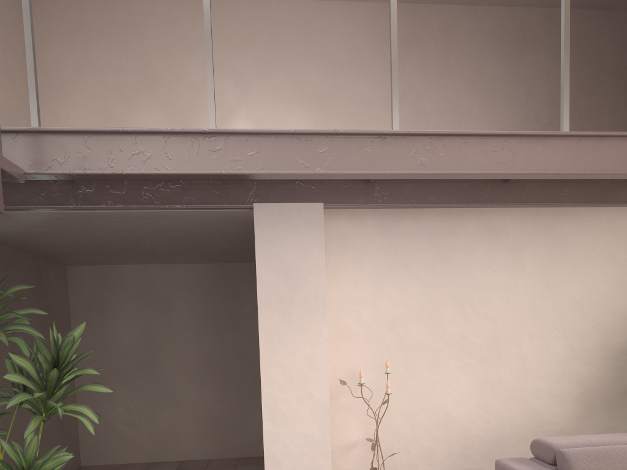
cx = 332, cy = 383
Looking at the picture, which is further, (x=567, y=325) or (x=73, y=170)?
(x=567, y=325)

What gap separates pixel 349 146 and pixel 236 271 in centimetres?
321

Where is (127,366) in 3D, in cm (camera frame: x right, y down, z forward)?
(-208, -17, 565)

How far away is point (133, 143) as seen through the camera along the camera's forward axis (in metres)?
2.55

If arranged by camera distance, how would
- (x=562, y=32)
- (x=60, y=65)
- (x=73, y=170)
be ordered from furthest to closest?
(x=60, y=65)
(x=562, y=32)
(x=73, y=170)

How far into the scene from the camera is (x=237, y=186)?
328 centimetres

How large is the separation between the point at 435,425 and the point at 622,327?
140cm

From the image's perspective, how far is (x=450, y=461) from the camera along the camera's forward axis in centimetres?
359

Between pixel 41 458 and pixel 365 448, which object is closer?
pixel 41 458

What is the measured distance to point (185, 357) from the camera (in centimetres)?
570

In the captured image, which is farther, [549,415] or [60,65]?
[60,65]

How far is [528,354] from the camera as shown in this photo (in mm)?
3587

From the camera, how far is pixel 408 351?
11.5ft

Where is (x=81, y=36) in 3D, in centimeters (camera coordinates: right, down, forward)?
(-217, -300, 480)

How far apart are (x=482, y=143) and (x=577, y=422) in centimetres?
193

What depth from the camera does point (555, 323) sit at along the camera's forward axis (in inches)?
141

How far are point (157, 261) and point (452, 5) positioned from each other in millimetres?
3640

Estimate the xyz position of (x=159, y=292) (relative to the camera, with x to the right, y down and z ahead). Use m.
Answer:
(-1.75, -0.92, 5.62)

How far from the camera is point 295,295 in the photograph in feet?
10.5

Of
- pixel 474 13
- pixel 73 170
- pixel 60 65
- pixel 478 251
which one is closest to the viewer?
pixel 73 170

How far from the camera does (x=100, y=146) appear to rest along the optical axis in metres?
2.54

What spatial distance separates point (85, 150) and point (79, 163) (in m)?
0.06

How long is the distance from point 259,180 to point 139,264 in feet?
8.97
